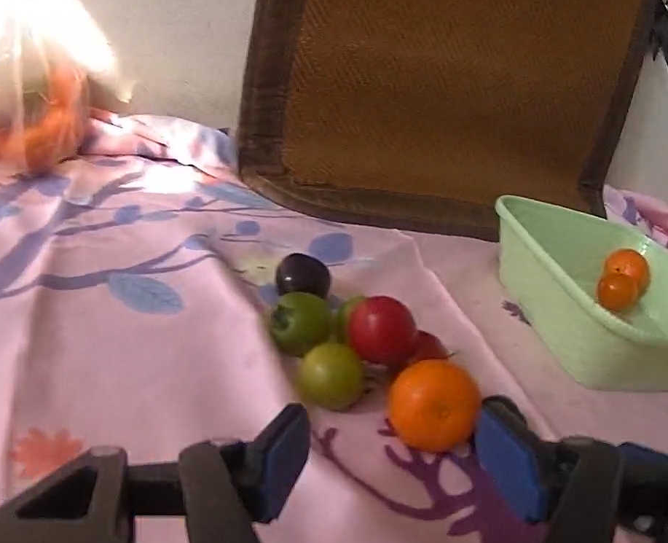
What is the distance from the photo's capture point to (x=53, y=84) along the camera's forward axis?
14.03 inches

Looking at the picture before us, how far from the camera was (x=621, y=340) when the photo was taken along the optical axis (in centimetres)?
25.5

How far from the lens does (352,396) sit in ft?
0.723

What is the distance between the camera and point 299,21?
0.399m

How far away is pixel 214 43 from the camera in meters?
0.406

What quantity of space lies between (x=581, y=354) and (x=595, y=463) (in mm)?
219

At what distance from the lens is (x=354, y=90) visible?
0.438 metres

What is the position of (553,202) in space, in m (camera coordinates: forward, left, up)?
(0.525, -0.224, 0.073)

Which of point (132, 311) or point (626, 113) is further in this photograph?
point (626, 113)

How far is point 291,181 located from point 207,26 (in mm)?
146

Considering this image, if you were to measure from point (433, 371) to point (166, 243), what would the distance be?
0.560 ft

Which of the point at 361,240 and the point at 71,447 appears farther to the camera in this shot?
the point at 361,240

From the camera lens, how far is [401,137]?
18.38 inches

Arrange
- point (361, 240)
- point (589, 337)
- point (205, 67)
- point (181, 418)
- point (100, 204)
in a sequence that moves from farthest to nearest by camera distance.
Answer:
point (205, 67)
point (361, 240)
point (100, 204)
point (589, 337)
point (181, 418)

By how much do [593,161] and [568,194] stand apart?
4.7 centimetres

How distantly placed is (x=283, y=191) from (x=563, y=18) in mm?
301

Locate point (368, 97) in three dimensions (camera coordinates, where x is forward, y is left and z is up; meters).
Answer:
(0.443, -0.027, 0.147)

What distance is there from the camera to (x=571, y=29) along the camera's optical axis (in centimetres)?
43.6

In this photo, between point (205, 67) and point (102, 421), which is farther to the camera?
point (205, 67)

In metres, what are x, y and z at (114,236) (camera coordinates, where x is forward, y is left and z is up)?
(0.295, 0.127, 0.021)

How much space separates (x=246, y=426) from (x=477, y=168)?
0.371 metres

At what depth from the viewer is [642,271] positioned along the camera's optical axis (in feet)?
1.275

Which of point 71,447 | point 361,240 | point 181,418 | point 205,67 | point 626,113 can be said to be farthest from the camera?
point 626,113
